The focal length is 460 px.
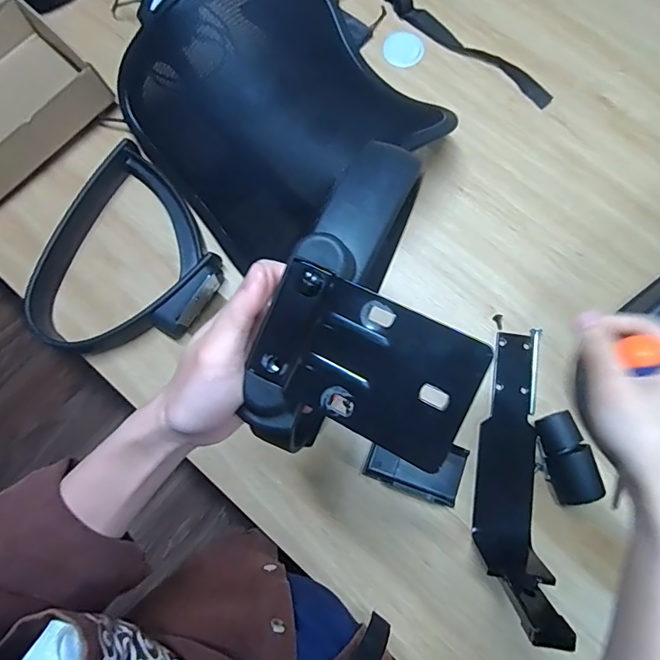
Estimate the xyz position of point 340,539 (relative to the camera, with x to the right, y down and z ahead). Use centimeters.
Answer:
(1.7, 27.7, 60.7)

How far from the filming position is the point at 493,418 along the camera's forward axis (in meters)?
0.623

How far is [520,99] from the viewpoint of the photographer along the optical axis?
71.9cm

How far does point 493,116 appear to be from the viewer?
0.711m

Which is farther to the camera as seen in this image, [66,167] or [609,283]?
[66,167]

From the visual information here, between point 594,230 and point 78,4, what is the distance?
958 millimetres

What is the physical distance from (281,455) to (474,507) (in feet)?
0.881

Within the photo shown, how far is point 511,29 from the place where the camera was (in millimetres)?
752

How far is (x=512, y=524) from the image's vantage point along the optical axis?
59.0 cm

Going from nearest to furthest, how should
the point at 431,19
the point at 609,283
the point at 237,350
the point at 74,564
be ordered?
the point at 237,350
the point at 74,564
the point at 609,283
the point at 431,19

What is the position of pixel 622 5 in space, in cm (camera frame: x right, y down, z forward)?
(50.0, -55.3, 73.9)

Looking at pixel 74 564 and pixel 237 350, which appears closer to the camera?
pixel 237 350

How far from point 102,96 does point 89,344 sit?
39.8 centimetres

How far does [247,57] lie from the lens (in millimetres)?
742

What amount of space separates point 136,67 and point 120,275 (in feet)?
1.026

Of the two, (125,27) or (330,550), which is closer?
(330,550)

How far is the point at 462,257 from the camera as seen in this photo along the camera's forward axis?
66.5cm

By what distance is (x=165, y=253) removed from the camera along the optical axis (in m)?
0.713

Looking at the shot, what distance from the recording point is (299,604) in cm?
46.0

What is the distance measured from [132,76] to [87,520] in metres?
0.658

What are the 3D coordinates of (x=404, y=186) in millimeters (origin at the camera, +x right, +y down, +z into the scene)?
(56, -106, 333)

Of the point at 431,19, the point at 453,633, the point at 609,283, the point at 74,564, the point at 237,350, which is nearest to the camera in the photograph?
the point at 237,350

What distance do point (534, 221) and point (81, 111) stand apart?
0.725 meters
